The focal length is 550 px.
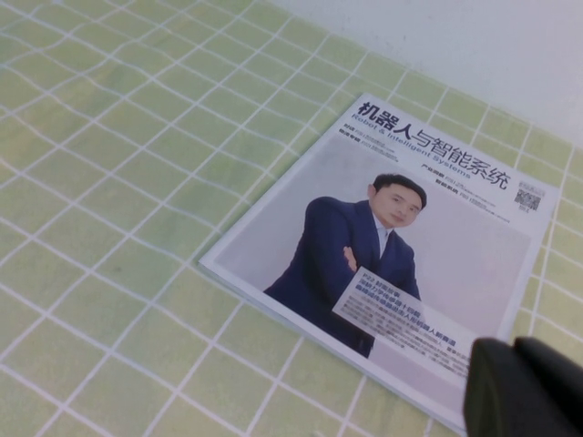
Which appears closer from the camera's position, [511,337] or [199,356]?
[199,356]

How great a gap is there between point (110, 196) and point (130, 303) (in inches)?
3.75

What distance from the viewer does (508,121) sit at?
1.956 ft

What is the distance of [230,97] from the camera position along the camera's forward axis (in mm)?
521

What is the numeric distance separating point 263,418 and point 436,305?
15.9 cm

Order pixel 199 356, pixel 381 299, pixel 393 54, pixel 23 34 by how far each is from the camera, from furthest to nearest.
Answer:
pixel 393 54 > pixel 23 34 > pixel 381 299 > pixel 199 356

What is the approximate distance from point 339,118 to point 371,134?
3.5 cm

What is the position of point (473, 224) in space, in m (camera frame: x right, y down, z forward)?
(0.158, -0.005, 0.479)

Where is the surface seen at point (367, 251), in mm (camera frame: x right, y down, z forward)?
(61, 17, 432)

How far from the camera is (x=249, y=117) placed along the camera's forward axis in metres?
0.509

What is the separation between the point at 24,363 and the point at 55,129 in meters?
0.203

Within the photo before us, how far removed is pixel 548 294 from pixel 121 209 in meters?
0.340

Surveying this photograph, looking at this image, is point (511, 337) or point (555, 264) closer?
point (511, 337)

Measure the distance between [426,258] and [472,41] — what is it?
26.8 cm

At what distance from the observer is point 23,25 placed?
52.1 centimetres

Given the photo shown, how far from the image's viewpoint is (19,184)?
40.3 cm

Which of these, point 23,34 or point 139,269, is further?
point 23,34

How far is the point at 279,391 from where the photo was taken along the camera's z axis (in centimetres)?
34.4

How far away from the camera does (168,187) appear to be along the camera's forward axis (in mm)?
432

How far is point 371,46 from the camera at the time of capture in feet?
2.078

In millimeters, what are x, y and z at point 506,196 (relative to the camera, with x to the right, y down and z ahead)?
(199, -32, 514)

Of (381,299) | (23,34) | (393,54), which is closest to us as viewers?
(381,299)

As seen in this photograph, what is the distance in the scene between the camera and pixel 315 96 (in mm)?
552
